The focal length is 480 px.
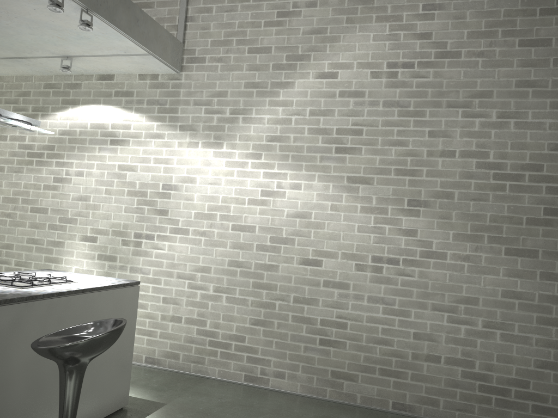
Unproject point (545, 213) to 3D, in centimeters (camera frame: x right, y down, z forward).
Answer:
(215, 4, 391)

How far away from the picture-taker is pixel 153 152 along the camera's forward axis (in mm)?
4996

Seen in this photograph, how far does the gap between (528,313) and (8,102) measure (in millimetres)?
5801

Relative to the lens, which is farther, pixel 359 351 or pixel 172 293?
pixel 172 293

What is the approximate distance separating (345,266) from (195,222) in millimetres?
1543

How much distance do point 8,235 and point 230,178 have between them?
2.75m

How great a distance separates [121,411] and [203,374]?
1.11m

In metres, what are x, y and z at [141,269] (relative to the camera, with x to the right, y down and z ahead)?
(-1.41, 0.62, 4.94)

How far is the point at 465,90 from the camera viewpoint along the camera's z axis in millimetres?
4152

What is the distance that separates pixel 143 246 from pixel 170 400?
1.62m

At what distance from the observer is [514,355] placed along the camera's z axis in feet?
12.8

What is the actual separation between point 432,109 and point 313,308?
81.2 inches

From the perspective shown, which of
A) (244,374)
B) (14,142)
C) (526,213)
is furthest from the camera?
(14,142)

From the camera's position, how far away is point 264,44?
4.72 metres

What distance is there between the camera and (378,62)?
439 centimetres

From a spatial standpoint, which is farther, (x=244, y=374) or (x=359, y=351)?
(x=244, y=374)

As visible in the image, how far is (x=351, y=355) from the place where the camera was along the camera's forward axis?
4279 mm

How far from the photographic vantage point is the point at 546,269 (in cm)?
388

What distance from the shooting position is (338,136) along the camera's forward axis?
4.44 metres

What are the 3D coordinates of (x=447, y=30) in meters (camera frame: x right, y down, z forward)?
(1.47, -1.56, 4.23)

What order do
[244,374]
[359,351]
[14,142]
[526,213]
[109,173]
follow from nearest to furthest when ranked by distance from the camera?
[526,213], [359,351], [244,374], [109,173], [14,142]

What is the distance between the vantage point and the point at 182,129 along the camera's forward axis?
4.92 metres

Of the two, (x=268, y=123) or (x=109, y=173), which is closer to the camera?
(x=268, y=123)
